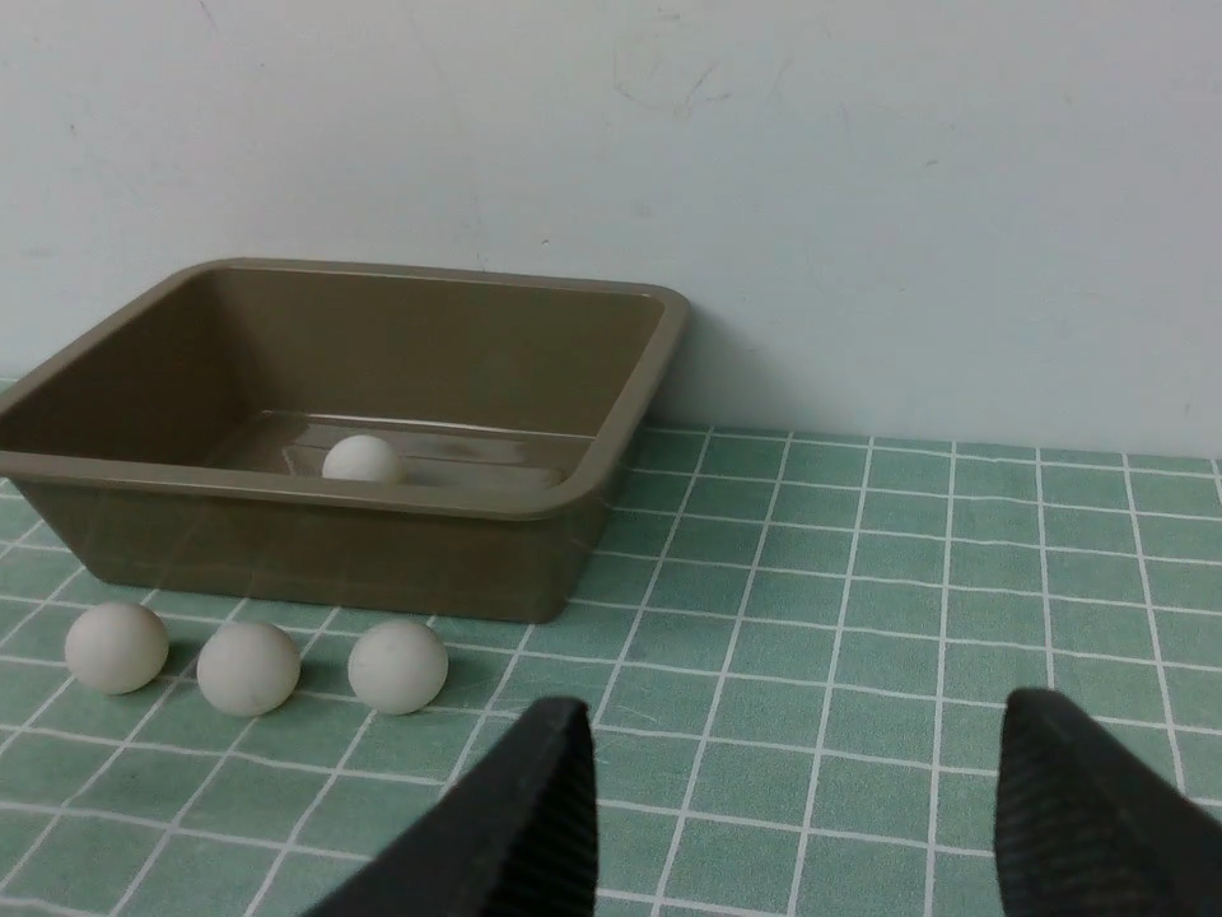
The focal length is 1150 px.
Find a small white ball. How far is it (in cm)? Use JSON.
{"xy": [250, 664], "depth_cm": 49.7}
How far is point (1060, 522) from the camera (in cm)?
62.7
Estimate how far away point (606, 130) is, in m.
0.609
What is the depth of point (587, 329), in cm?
66.7
